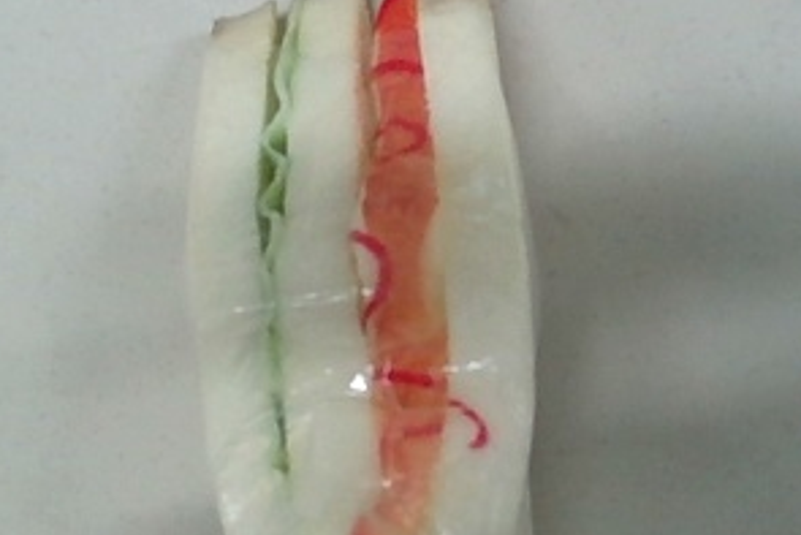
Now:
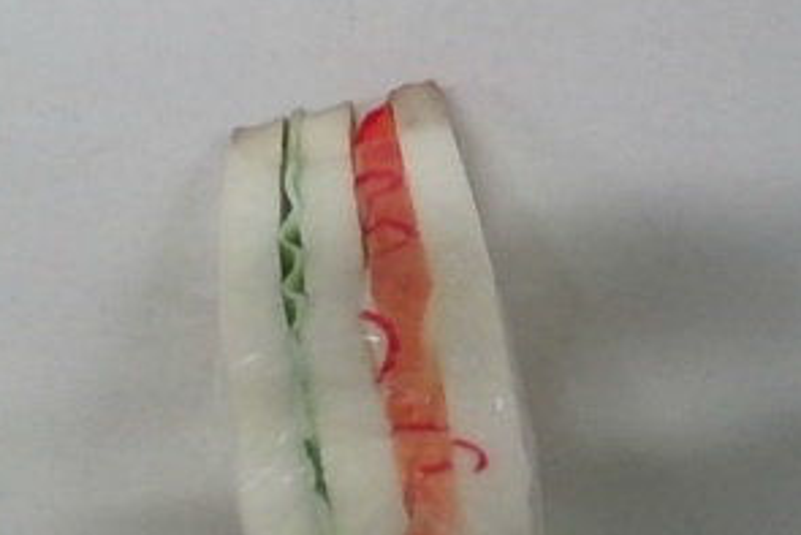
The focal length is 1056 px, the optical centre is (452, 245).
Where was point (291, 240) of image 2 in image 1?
moved
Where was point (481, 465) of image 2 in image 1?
moved
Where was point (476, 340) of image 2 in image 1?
moved
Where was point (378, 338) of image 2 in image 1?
moved
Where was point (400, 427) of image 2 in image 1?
moved
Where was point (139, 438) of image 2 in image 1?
[151, 335]
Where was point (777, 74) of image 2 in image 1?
out of view
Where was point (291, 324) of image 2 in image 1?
moved
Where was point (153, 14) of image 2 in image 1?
out of view
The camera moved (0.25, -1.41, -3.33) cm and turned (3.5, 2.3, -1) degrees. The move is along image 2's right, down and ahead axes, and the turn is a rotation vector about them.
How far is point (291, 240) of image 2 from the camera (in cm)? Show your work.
In image 1: it moved, so can't triangulate
Depth by eye ≈ 19.3 cm
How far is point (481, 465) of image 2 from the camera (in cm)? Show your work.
In image 1: it moved, so can't triangulate
Depth by eye ≈ 16.5 cm
